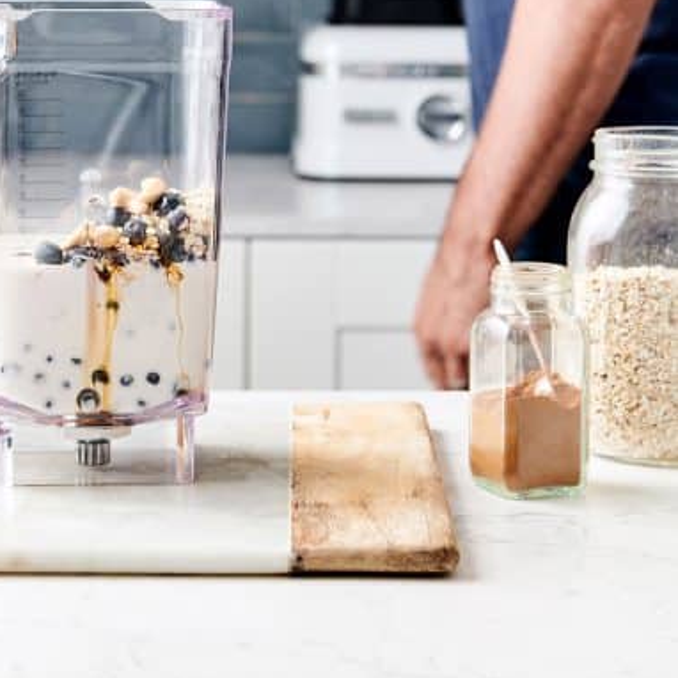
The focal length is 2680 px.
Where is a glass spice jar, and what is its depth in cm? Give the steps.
Location: (528, 386)
Opposite edges: (528, 263), (528, 496)
Span in the image = 496 - 263 = 233 px
Actual span ~ 13.0 cm
Depth = focal length * actual span / span in the image = 2680 * 13.0 / 233 = 149.5 cm
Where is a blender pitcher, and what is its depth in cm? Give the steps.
Location: (77, 217)
Opposite edges: (48, 4), (109, 480)
Span in the image = sqrt((109 - 48)**2 + (480 - 4)**2) = 480 px
Actual span ~ 26.9 cm
Depth = focal length * actual span / span in the image = 2680 * 26.9 / 480 = 150.2 cm
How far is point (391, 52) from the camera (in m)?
2.73
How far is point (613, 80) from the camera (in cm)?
199.5
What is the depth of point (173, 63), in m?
1.51
